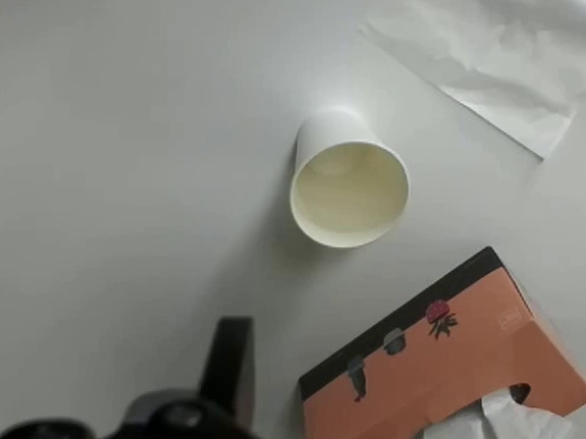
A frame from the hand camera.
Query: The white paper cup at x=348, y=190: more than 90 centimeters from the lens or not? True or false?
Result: false
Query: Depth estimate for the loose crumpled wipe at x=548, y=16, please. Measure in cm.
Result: Looks like 59.5 centimeters.
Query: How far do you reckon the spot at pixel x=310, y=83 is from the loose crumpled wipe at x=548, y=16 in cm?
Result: Best guess: 19.5 centimeters.
